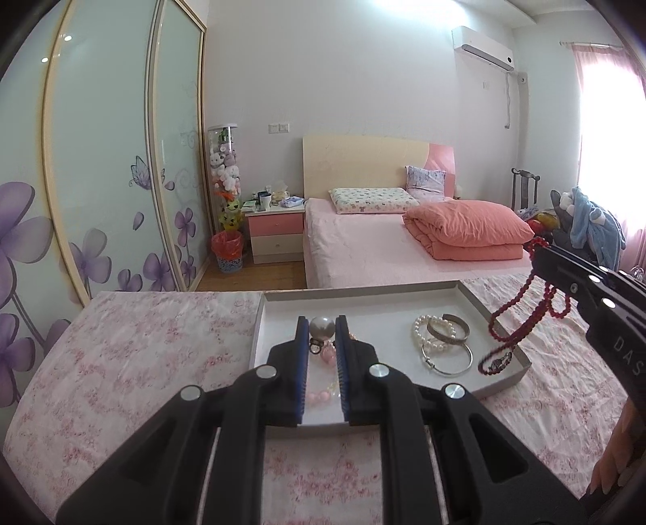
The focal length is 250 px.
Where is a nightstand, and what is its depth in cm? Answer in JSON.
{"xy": [274, 230], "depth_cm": 190.9}
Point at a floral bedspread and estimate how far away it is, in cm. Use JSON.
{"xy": [131, 350], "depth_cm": 26.7}
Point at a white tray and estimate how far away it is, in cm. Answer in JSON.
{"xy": [382, 314], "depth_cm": 35.4}
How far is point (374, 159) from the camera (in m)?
2.006
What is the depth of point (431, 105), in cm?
186.0
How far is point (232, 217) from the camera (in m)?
1.932
